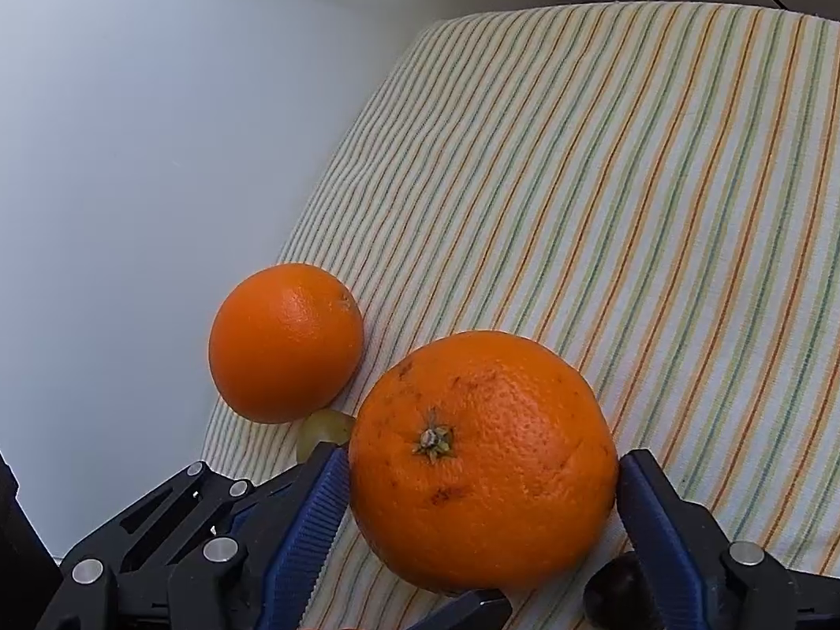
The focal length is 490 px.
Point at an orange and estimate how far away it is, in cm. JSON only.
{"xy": [481, 449], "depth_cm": 9.9}
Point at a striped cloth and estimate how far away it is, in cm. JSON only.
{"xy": [814, 257], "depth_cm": 9.9}
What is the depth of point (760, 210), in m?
0.111
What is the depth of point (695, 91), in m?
0.132
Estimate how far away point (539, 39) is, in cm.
18.6
